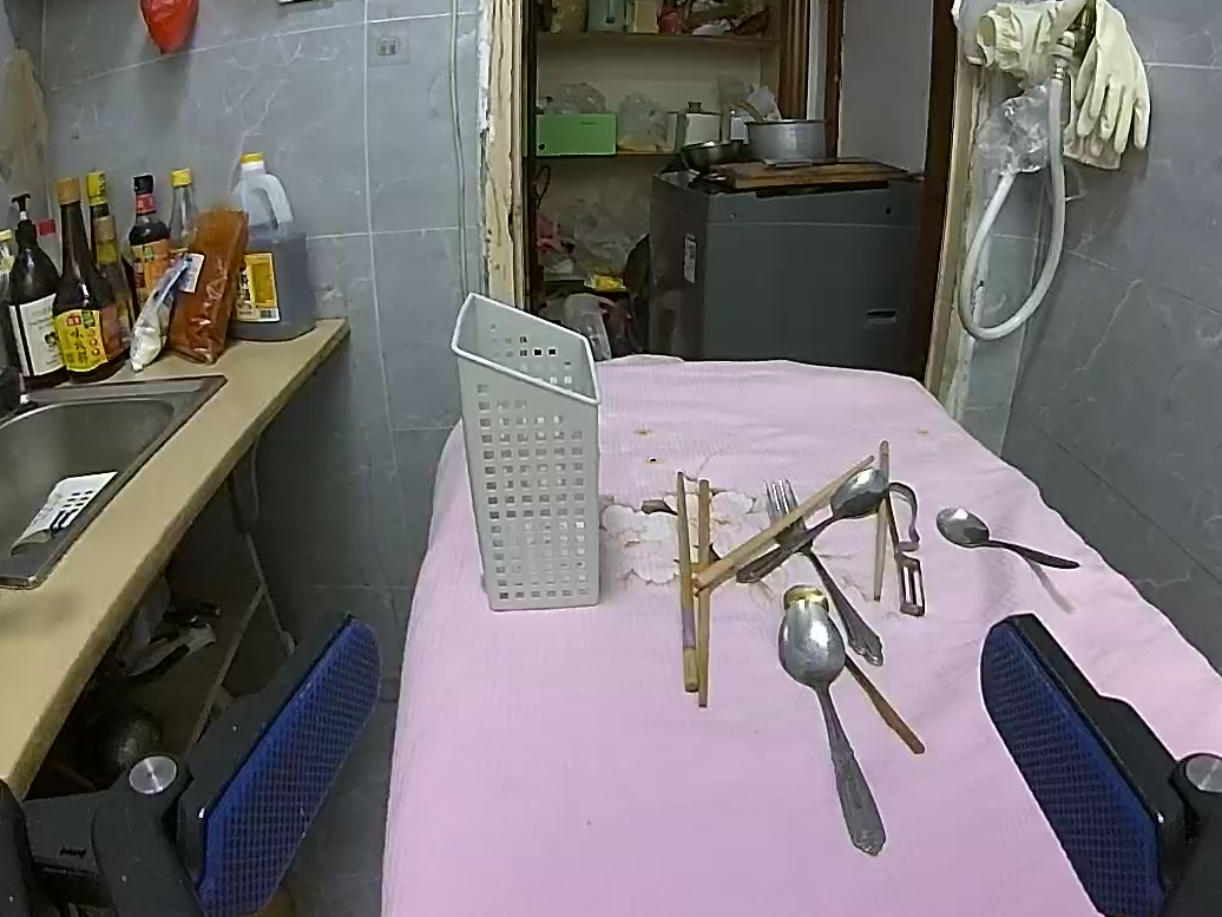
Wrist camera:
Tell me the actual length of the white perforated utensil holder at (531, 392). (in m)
0.192
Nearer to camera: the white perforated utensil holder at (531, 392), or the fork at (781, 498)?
white perforated utensil holder
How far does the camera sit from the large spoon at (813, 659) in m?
0.377
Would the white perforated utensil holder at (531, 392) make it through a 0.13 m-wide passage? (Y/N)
Y
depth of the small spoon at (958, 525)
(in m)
0.513
